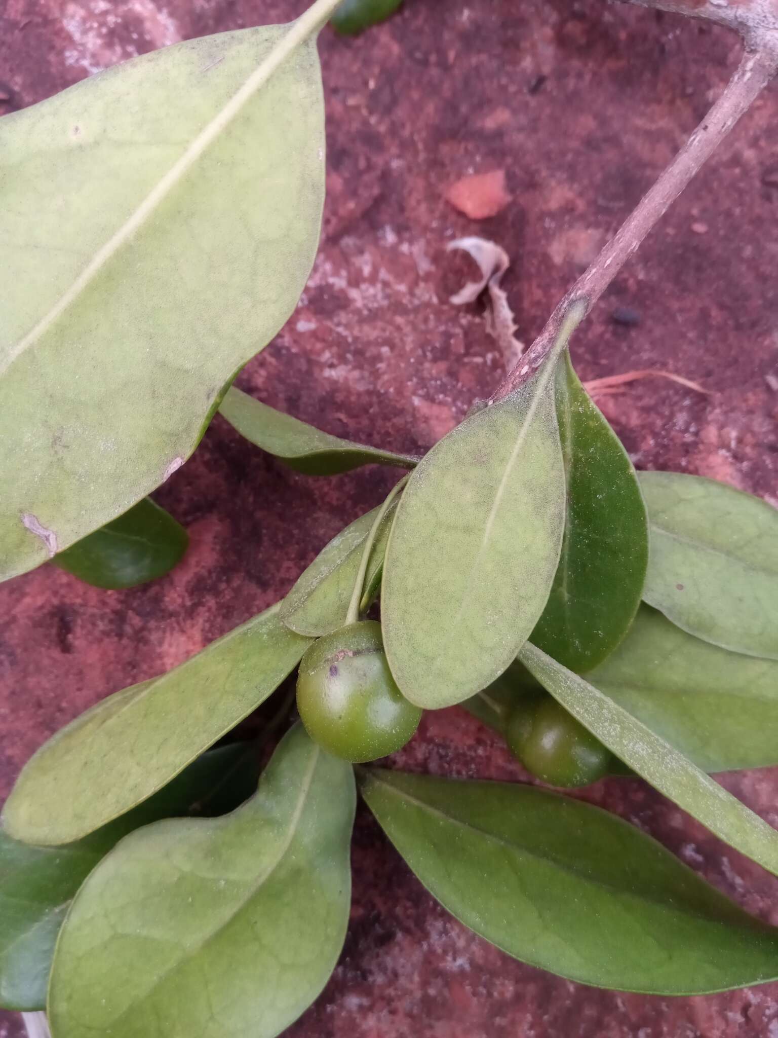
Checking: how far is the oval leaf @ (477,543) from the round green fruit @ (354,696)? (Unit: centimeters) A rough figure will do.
2 cm.
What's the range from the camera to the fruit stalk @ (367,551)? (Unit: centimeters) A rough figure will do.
12 cm.
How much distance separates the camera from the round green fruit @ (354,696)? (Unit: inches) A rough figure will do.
4 in.
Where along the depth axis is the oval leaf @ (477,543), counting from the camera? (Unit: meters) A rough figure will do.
0.11 m.
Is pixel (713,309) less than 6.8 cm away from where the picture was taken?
No.
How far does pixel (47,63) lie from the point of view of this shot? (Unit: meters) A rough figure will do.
0.15 m.
